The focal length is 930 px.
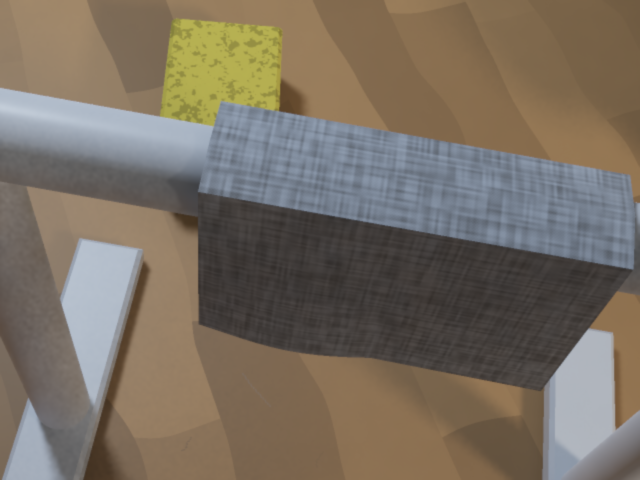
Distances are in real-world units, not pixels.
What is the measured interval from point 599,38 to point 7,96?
0.414 m

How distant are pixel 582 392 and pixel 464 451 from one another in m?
0.060

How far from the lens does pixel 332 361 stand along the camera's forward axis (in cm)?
42.7

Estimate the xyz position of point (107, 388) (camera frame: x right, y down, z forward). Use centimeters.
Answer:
(-9.2, 6.5, 40.5)

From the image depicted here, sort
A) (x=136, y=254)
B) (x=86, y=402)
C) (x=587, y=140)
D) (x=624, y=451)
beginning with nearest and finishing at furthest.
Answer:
(x=624, y=451) → (x=86, y=402) → (x=136, y=254) → (x=587, y=140)

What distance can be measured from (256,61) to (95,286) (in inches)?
5.36

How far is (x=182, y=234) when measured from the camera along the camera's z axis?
452 mm

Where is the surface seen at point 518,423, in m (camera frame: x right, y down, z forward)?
(0.090, 0.083, 0.421)

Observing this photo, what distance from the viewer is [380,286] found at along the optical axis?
0.233 metres

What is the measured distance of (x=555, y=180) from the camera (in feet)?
0.726

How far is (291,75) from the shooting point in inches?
20.02

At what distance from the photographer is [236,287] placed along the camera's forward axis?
0.801 ft

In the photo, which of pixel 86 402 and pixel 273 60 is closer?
pixel 86 402

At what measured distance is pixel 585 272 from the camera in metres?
0.216

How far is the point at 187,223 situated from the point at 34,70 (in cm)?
12.4

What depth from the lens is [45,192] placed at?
455 mm

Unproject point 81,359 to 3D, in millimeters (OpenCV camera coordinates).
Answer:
(-103, 52, 402)

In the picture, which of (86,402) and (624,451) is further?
(86,402)

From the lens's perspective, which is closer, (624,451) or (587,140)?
(624,451)

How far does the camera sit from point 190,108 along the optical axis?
1.452 feet

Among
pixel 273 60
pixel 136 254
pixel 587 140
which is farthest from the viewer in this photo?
pixel 587 140

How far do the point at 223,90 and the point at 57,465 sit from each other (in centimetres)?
18.9

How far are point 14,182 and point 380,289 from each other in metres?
0.093
